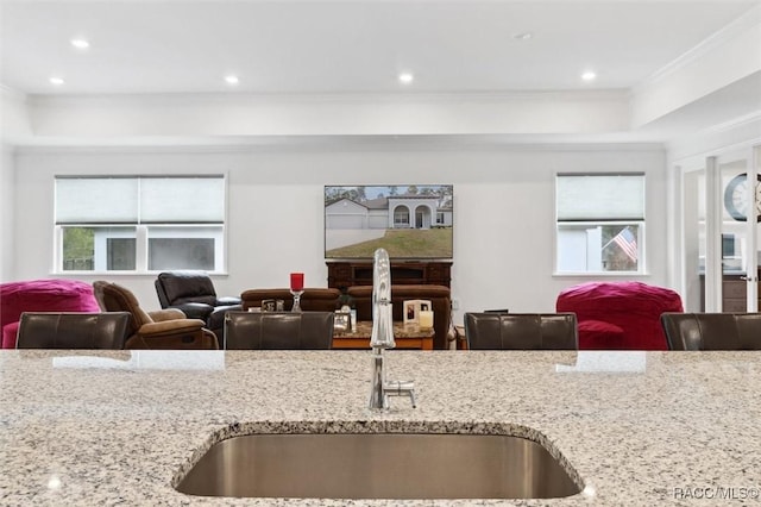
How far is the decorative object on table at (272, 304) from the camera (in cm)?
400.0
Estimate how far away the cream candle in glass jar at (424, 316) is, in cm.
367.2
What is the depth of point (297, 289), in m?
3.769
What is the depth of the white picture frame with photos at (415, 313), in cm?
376.6
